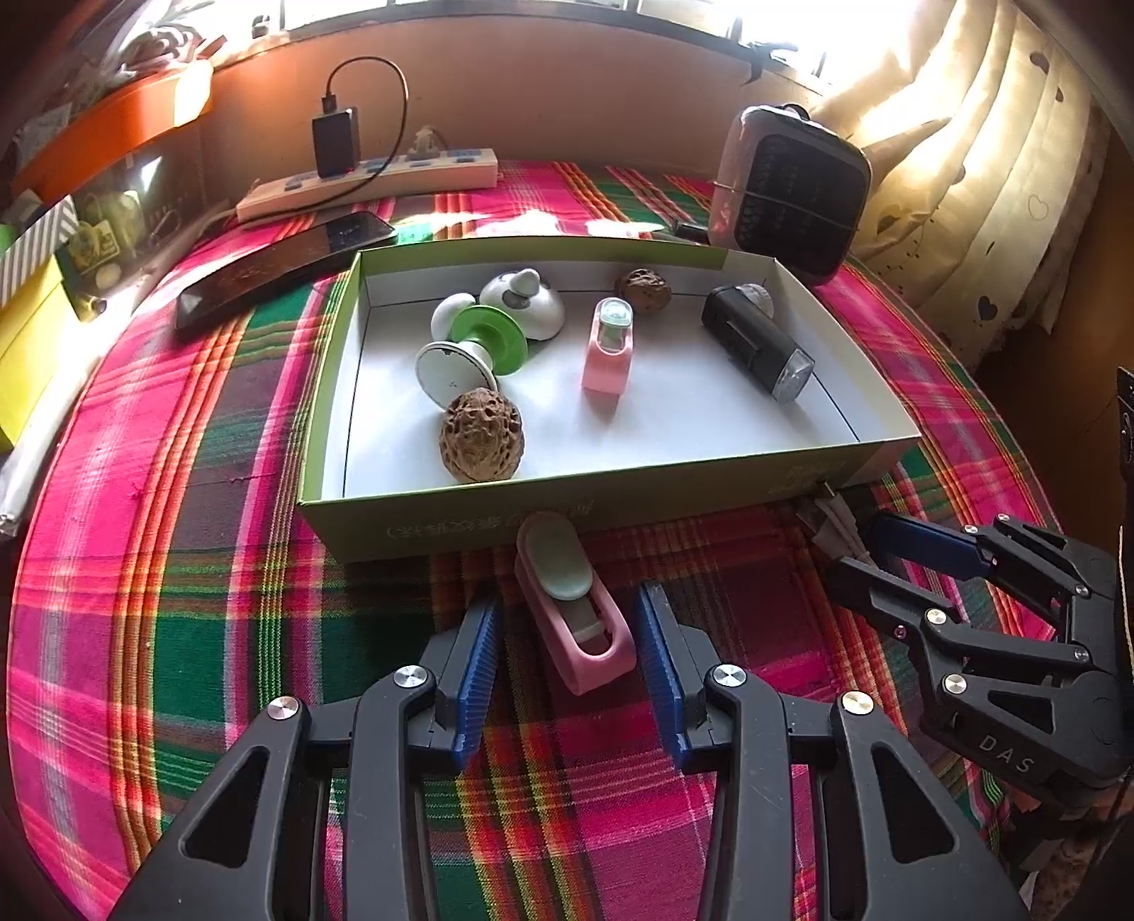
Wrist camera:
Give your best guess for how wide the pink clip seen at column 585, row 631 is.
0.020 m
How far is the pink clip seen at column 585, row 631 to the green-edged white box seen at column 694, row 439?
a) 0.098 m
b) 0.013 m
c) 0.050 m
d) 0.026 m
a
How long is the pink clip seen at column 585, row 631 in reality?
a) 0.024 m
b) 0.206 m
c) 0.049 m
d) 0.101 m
c
